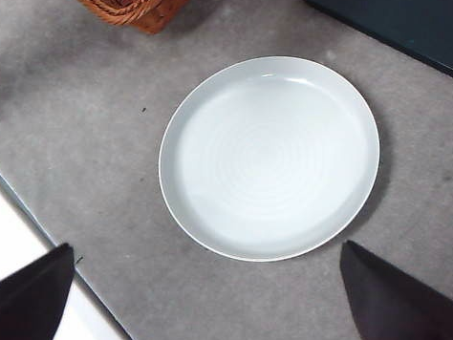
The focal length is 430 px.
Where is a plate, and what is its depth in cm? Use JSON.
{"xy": [269, 159], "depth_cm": 37.2}
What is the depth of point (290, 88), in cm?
39.2
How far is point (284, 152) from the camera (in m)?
0.371
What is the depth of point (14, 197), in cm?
46.9
